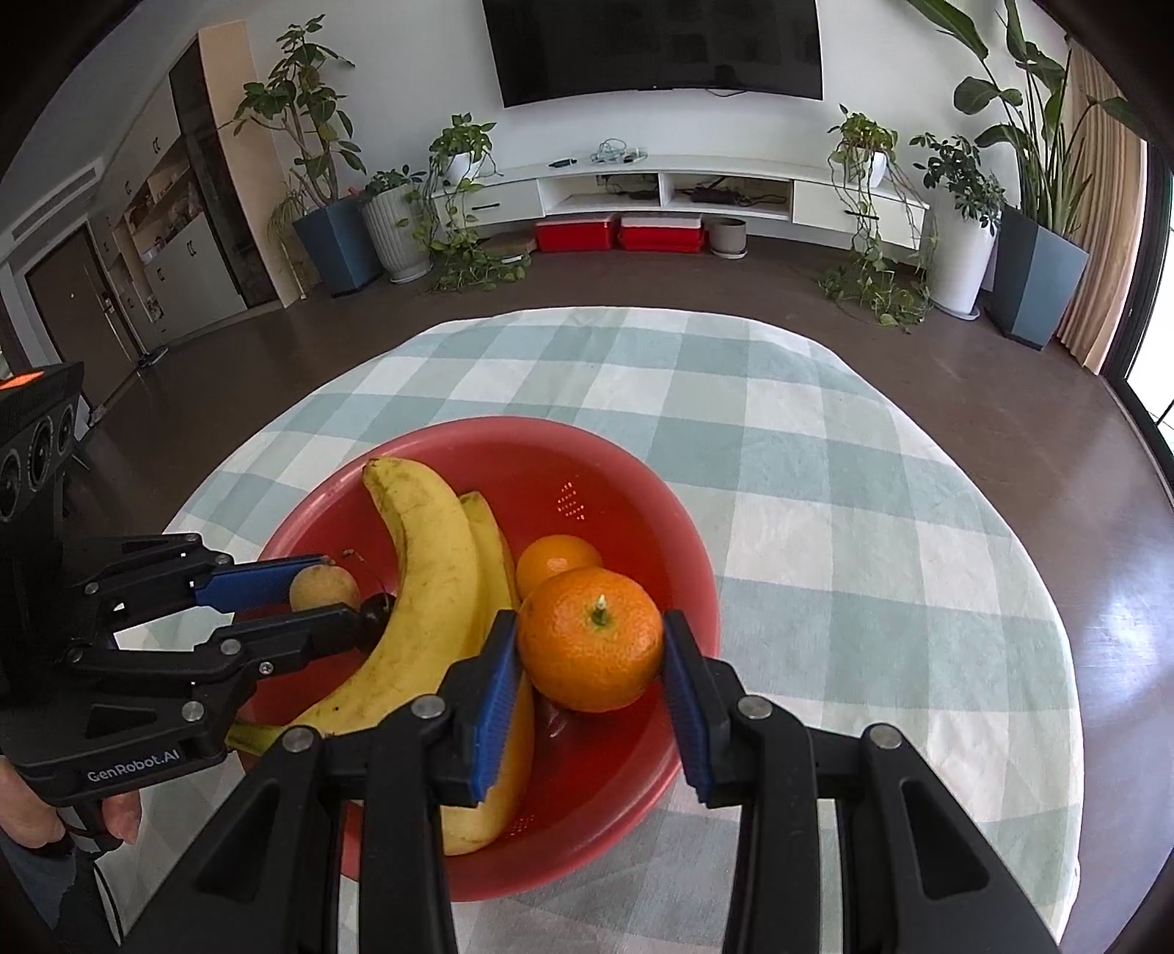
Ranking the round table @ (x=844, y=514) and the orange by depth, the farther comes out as the round table.
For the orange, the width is 1.4 inches.
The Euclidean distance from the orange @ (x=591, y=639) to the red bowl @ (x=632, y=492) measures 3.1 inches.
